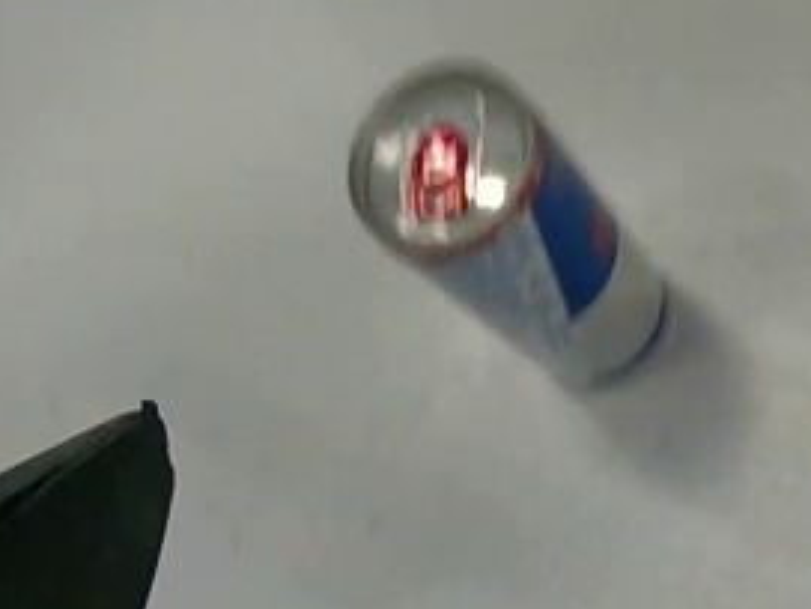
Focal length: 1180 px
width check, the can at x=466, y=186 vs 2 centimetres: is it wider Answer: Yes
If I'm looking through this camera, how far away is the can at x=466, y=186? Answer in a sentence. Answer: The distance from the camera to the can at x=466, y=186 is 29.9 centimetres.
